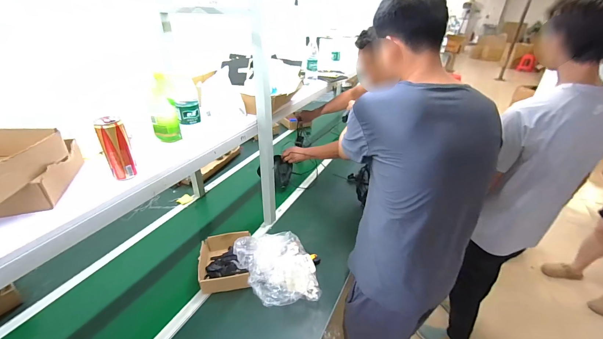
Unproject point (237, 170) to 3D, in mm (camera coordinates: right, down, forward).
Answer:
(-387, 8, 1676)

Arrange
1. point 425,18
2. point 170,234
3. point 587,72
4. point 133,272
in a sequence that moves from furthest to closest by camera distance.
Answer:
point 170,234, point 133,272, point 587,72, point 425,18

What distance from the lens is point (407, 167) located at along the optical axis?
722 millimetres

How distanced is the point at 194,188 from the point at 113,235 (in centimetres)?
39.8

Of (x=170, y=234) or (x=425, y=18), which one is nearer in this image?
(x=425, y=18)

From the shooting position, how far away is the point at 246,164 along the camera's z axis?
5.701 feet

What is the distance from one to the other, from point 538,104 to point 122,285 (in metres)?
1.660

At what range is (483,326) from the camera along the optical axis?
179.7cm

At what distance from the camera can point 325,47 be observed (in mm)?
2036

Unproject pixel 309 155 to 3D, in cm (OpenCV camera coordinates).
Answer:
(4.1, -7.7, 151.7)

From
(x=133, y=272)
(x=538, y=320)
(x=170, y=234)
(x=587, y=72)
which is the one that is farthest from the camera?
(x=538, y=320)

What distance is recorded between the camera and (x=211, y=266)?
1.056m

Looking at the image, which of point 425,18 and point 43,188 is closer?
point 43,188

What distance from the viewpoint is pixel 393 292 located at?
844mm

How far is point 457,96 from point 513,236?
30.28 inches

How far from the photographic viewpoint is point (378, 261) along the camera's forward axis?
0.843 m

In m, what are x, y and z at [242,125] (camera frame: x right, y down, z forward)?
(-0.234, -0.174, 1.101)

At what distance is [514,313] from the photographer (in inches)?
72.68

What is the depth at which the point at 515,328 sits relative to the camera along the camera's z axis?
5.920 ft

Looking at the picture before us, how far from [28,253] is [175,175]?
0.331m

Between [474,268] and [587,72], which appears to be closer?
[587,72]

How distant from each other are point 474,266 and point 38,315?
1.665 meters

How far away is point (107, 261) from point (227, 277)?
20.01 inches
